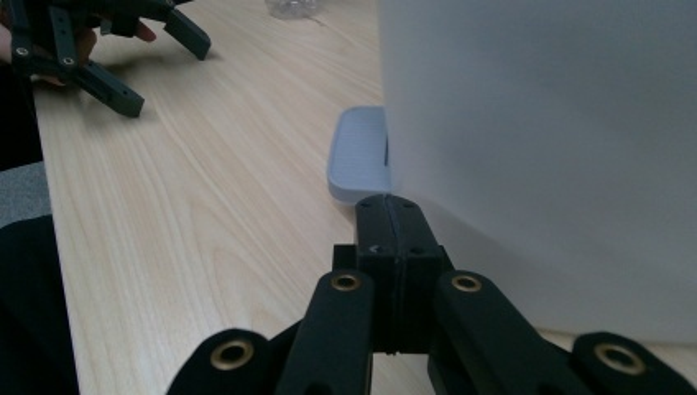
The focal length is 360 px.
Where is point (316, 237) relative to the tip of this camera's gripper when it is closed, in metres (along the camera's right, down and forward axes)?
(-0.025, 0.014, 0.067)

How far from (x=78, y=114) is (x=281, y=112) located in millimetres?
167

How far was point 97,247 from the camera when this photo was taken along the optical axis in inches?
7.28

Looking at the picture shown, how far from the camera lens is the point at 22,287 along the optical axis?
0.859ft

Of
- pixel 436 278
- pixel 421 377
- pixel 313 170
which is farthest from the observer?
pixel 313 170

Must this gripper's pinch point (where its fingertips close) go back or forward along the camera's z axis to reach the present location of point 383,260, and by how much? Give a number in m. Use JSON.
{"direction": "back", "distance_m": 0.040}

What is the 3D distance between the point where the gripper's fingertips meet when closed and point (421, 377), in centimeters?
6.5

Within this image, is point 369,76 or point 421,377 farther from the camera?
point 369,76

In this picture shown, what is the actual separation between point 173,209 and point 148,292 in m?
0.051

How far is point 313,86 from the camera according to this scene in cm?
28.2

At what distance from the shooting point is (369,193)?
159mm

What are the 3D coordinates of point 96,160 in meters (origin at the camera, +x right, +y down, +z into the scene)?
(-0.168, -0.025, 0.237)

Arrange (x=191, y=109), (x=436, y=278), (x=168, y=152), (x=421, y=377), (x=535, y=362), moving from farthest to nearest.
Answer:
1. (x=191, y=109)
2. (x=168, y=152)
3. (x=421, y=377)
4. (x=436, y=278)
5. (x=535, y=362)

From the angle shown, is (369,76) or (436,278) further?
(369,76)

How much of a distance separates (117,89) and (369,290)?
26.5cm

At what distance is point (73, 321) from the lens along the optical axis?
0.156m

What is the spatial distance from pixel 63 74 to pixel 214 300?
0.668ft

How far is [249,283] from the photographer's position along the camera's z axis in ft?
0.537

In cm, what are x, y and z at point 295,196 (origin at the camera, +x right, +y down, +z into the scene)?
(-2.9, 0.0, 20.0)

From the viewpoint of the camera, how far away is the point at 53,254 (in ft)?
0.913

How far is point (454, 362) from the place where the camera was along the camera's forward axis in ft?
0.209

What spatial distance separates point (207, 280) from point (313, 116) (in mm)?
136

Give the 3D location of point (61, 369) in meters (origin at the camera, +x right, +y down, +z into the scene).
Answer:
(-0.187, 0.112, 0.232)

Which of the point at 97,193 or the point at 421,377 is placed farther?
the point at 97,193

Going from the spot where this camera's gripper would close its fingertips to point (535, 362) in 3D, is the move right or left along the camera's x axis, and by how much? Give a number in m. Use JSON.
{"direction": "right", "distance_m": 0.017}

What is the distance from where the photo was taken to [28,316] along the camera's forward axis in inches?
9.82

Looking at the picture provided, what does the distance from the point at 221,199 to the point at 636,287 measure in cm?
19.0
